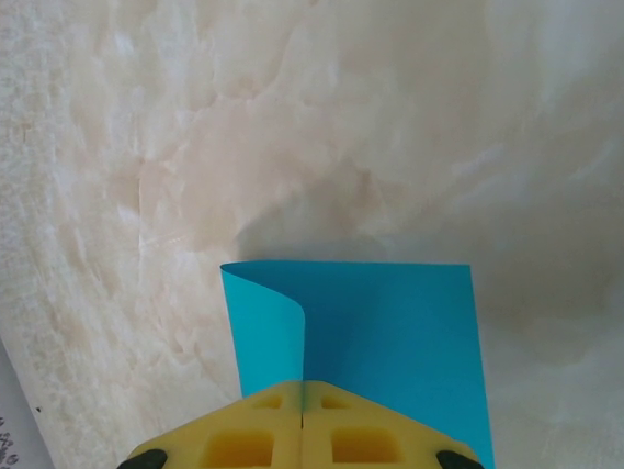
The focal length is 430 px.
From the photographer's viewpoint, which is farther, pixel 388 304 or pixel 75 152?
pixel 75 152

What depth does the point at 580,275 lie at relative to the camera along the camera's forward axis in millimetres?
90

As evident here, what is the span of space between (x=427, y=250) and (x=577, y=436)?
54mm

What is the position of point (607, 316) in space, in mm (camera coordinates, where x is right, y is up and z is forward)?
(60, -17, 88)

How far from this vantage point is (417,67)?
0.103 meters

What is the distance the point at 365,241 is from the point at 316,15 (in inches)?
2.52

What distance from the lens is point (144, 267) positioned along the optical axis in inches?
9.02

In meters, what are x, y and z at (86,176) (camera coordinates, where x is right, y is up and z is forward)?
(-0.136, 0.035, 0.255)

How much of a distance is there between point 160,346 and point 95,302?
0.089 metres

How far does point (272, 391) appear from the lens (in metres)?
0.083

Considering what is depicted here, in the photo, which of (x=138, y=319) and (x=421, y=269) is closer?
(x=421, y=269)

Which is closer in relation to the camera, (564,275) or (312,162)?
(564,275)

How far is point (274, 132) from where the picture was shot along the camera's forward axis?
0.140 metres

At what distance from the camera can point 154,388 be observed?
26.2 centimetres

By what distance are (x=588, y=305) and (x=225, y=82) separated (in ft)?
0.414

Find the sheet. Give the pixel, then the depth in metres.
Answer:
[395,334], 0.114 metres

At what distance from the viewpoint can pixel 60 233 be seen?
0.315 meters

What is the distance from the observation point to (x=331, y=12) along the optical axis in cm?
11.5
